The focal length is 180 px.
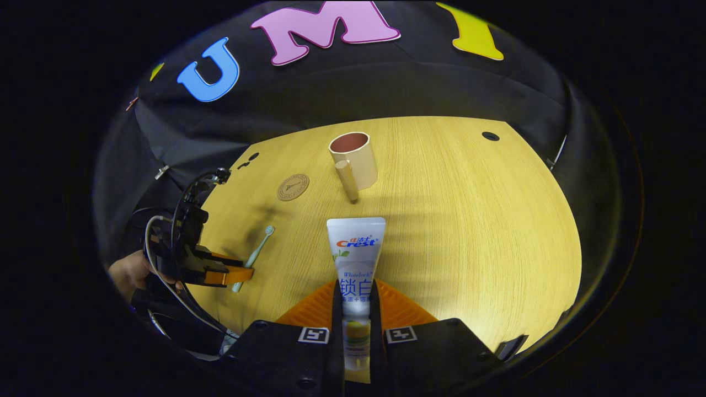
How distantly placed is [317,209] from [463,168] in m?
0.323

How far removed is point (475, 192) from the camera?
0.907 ft

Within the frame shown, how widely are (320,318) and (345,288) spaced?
41 mm

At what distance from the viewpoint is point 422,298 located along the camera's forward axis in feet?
0.647

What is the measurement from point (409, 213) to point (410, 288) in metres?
0.140

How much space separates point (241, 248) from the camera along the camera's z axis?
0.339 m

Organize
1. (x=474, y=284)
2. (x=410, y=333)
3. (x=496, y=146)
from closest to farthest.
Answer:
(x=410, y=333)
(x=474, y=284)
(x=496, y=146)

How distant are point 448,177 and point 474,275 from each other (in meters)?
0.217

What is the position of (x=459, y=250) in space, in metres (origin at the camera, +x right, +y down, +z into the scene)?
(0.157, 0.080, 0.224)

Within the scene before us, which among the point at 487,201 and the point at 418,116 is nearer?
the point at 487,201

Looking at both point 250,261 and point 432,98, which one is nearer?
point 250,261

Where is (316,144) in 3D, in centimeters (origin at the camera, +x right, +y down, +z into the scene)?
(-11.9, -21.4, 53.6)

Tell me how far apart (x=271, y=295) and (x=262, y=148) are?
66.7 cm

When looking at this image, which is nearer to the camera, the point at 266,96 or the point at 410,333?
the point at 410,333

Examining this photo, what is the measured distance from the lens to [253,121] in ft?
1.871

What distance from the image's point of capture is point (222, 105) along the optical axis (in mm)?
448

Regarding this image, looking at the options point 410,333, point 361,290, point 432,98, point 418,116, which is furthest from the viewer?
point 418,116

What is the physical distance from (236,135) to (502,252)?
998 mm

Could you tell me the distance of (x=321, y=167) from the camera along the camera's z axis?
0.441m

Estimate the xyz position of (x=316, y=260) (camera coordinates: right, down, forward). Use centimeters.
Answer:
(-6.2, 10.8, 27.9)

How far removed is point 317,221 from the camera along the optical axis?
0.332m

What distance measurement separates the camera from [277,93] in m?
0.443

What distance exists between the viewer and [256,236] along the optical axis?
1.149ft
